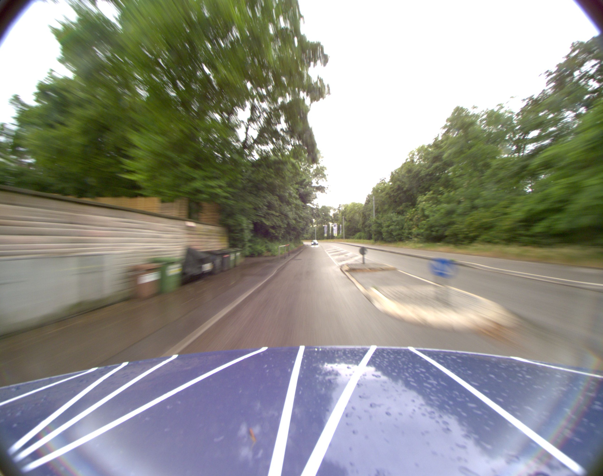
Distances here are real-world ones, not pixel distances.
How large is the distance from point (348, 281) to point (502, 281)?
5.51 meters

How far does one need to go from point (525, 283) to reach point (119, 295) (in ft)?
40.1

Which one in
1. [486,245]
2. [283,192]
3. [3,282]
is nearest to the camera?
[3,282]

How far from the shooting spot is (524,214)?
11070mm

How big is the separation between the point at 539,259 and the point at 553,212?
270cm

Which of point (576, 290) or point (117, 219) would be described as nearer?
point (117, 219)

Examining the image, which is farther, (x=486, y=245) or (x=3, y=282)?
(x=486, y=245)

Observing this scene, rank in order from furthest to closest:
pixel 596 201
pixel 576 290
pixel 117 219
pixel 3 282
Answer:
pixel 596 201 > pixel 576 290 > pixel 117 219 > pixel 3 282

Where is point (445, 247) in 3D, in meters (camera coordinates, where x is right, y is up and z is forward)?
(12.16, -0.59, 18.04)

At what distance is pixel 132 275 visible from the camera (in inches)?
210

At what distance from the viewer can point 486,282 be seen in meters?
7.55

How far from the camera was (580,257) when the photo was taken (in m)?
8.77

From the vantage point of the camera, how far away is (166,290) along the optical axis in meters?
6.10

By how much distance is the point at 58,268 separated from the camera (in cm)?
405

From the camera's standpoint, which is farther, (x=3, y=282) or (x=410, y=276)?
(x=410, y=276)

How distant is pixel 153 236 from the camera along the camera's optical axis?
21.3 feet

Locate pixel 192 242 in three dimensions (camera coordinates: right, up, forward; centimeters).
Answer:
(-445, -9, 857)

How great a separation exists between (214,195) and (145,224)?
3239 mm

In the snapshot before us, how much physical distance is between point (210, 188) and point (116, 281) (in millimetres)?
4887

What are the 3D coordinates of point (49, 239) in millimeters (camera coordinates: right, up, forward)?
(-4706, 17, 3942)

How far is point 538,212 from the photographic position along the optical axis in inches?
420

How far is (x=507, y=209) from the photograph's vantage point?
14526mm

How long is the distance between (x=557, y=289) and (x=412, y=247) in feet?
55.4
